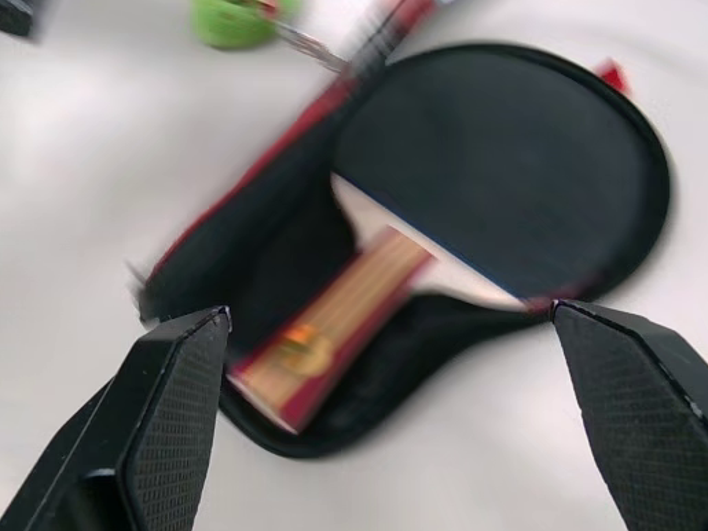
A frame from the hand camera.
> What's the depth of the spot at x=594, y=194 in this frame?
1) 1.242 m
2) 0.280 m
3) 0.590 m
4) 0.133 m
2
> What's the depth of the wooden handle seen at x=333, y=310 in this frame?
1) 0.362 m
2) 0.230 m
2
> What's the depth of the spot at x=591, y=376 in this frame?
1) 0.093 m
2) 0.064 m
1
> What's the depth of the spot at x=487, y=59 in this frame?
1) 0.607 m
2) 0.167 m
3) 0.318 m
3
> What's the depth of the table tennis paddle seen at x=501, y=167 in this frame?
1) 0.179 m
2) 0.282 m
2
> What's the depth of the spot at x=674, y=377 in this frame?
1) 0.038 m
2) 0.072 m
2
